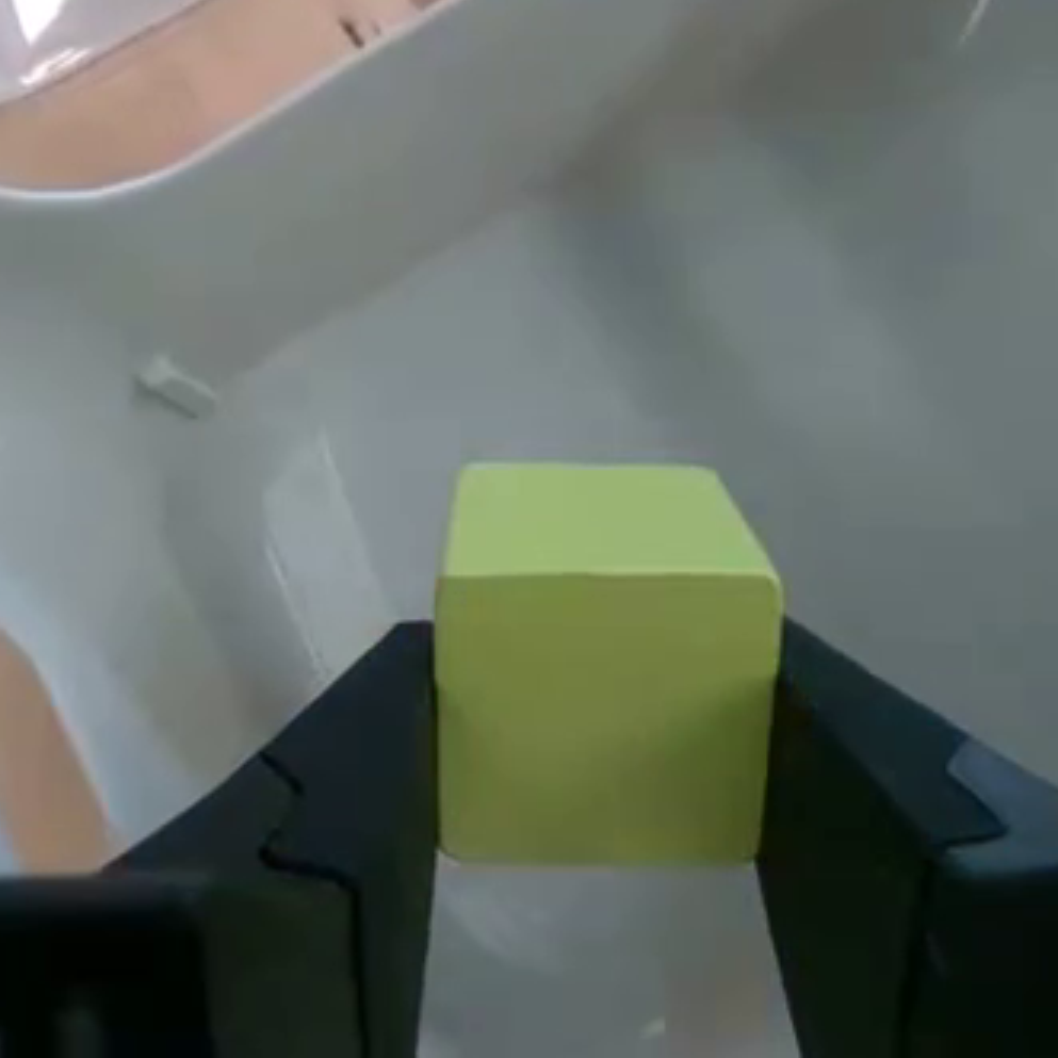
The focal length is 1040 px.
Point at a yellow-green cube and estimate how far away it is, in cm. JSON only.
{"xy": [605, 631], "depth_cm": 9.2}
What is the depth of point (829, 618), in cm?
16.6
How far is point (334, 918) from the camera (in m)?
0.06
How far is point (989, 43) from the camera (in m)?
0.17
